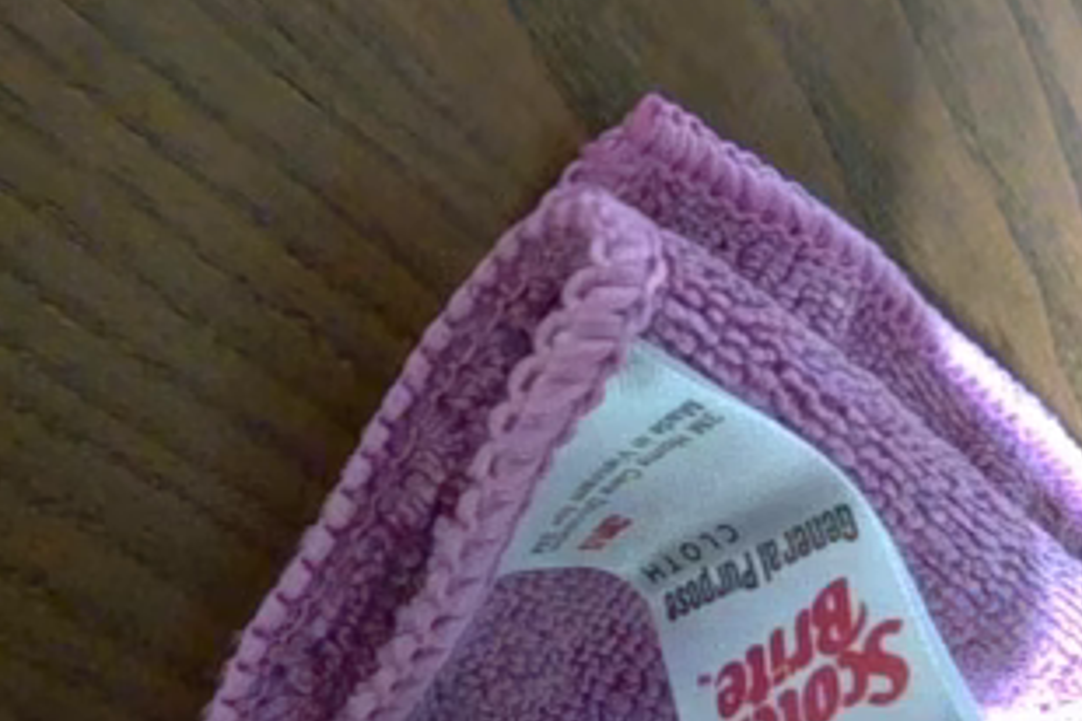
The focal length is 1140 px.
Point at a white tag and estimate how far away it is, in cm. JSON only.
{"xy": [772, 628], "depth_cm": 9.6}
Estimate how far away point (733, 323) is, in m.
0.096
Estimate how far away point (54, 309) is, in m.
0.073
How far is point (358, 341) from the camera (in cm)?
8.5
